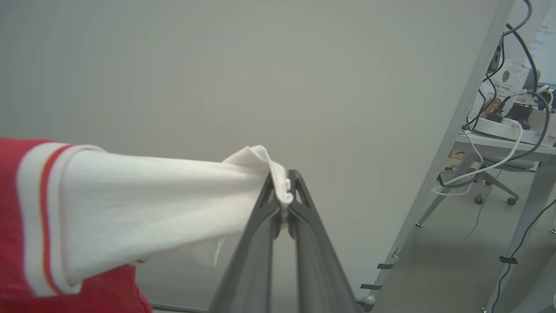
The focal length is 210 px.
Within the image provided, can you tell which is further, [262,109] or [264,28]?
[262,109]

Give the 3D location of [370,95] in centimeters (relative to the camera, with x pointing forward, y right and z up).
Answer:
(38.1, 16.7, 10.7)

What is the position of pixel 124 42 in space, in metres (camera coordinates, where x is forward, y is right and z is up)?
(0.332, -0.247, 0.182)

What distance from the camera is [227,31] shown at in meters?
0.33

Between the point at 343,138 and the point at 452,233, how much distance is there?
1.57 m

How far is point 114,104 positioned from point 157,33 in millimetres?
154

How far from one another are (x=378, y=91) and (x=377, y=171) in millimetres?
169

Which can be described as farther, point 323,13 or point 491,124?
point 491,124

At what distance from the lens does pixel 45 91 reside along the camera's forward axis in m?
0.36

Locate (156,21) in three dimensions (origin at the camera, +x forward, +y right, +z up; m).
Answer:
(0.322, -0.189, 0.208)

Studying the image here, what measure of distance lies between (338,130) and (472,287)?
1285mm

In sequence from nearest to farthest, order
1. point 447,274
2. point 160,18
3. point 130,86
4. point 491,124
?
point 160,18, point 130,86, point 491,124, point 447,274

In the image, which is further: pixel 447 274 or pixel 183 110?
pixel 447 274

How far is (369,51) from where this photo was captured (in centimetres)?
35.2

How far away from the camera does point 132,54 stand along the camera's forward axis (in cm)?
34.0

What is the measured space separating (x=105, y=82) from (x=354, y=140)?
0.46 m

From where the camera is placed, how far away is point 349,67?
361 mm

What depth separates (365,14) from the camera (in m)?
0.33

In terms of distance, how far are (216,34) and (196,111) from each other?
134 millimetres

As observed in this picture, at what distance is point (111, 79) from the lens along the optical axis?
1.164ft

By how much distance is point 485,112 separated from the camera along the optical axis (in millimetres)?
595

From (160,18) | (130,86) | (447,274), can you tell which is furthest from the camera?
(447,274)

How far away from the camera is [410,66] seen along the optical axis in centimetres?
36.3
